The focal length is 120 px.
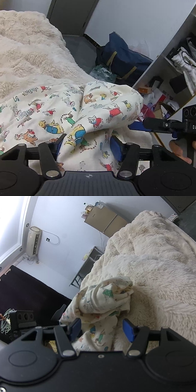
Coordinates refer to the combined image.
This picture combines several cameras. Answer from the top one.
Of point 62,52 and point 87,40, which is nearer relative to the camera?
point 62,52

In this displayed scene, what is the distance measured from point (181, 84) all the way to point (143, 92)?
1.485 feet

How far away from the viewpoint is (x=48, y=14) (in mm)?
1519

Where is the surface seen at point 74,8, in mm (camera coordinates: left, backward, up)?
(362, -1672, 1529)

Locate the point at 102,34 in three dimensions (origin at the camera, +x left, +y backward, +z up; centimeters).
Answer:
(-9.4, -196.7, 111.0)

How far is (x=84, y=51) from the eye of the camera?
1.87 m

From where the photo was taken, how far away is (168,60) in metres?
1.01

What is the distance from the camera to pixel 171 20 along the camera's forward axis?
1.14 m

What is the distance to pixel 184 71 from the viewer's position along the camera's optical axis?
2.752 ft

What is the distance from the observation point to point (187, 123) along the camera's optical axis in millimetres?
171

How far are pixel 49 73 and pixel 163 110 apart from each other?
120.2cm

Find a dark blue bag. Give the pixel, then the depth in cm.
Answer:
(124,61), 119.6 cm

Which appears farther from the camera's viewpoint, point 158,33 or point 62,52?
point 158,33

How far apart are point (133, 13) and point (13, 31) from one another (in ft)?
5.60

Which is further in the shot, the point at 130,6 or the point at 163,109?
the point at 130,6

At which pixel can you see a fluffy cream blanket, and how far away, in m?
(11, 54), 0.241 m

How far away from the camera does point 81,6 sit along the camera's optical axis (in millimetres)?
1706

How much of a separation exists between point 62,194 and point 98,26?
2.34 metres

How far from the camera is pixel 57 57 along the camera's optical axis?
305mm
